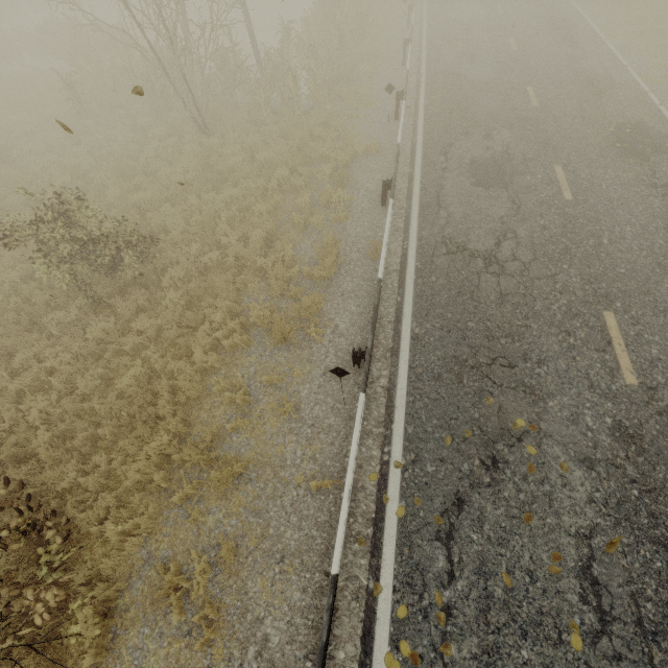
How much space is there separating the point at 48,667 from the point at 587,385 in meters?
8.72

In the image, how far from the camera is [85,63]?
50.4ft

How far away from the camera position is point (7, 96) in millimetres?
16828

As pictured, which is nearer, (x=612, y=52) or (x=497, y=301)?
(x=497, y=301)

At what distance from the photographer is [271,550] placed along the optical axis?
4.85 m

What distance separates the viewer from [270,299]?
764 cm

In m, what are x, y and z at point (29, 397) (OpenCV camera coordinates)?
(-6.07, 1.26, 6.66)

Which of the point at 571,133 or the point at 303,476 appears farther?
the point at 571,133

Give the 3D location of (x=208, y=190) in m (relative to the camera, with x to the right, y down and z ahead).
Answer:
(-3.93, -4.48, 10.43)

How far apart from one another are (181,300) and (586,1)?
983 inches

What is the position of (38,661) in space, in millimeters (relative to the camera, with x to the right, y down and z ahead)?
(-3765, 4164, 4250)

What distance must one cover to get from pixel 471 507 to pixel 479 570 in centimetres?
72

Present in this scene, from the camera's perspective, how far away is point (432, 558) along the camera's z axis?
445 centimetres

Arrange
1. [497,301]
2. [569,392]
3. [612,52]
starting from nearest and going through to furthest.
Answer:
1. [569,392]
2. [497,301]
3. [612,52]

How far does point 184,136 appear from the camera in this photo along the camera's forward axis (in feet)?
40.0

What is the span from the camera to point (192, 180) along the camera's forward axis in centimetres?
1030

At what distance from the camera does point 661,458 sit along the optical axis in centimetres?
477

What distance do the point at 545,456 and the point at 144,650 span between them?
610 cm

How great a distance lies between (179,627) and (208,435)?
2467 millimetres

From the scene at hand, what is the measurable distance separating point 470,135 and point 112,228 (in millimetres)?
10316

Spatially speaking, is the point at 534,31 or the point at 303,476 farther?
the point at 534,31

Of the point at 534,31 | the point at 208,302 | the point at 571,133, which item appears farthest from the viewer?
the point at 534,31

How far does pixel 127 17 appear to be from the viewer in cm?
2712
